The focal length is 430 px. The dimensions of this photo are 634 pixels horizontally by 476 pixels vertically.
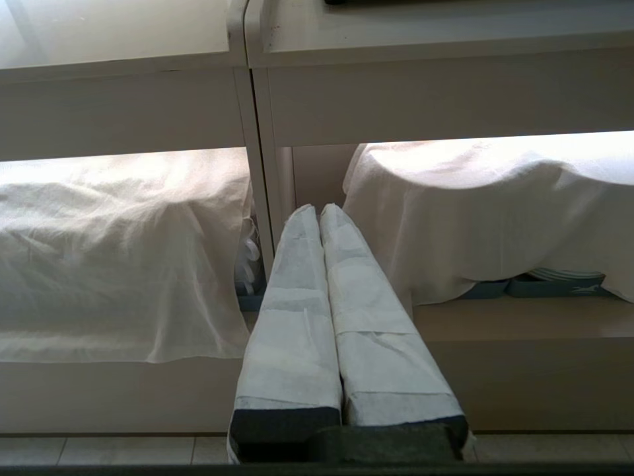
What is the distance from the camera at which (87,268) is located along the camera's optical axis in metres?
0.72

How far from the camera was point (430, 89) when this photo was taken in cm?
45.0

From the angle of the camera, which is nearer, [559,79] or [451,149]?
[559,79]

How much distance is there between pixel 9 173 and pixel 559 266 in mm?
999

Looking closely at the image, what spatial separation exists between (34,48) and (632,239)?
85.4 cm

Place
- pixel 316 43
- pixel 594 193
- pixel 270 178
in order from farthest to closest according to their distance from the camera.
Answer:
1. pixel 594 193
2. pixel 270 178
3. pixel 316 43

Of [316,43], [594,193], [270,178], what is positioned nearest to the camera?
[316,43]

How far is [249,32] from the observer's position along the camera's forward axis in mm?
399

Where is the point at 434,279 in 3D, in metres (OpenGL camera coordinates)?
(0.200, -0.073, -0.769)

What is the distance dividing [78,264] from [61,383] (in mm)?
294

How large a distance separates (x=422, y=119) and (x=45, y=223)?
0.64 meters

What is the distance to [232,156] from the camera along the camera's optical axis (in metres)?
0.78

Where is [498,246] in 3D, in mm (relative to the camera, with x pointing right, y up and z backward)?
(296, -14, -742)

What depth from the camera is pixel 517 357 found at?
807 mm

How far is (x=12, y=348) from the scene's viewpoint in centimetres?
74.9

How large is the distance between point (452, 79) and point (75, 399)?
3.049 ft

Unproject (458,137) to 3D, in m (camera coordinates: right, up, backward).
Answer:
(0.154, 0.110, -0.493)

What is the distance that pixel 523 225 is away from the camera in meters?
0.72

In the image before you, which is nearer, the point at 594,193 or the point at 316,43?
the point at 316,43

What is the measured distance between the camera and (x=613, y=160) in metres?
0.69

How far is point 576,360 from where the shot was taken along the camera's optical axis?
0.82m

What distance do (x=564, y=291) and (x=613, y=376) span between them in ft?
0.66

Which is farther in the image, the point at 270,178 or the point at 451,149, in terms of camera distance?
the point at 451,149
